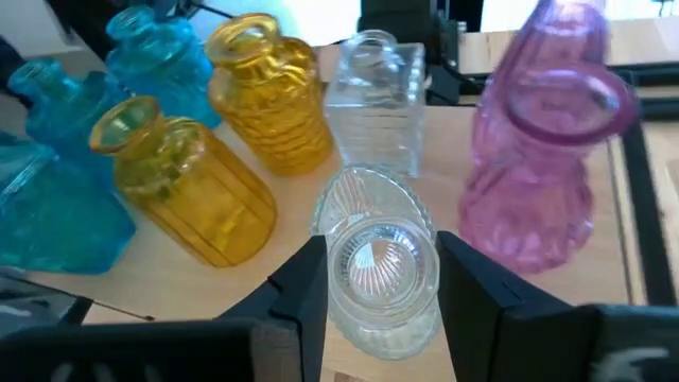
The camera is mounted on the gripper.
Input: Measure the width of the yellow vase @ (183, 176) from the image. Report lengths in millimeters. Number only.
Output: 56
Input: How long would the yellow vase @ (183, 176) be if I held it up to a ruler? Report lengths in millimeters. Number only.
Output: 116
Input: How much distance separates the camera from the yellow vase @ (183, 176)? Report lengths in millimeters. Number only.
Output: 178
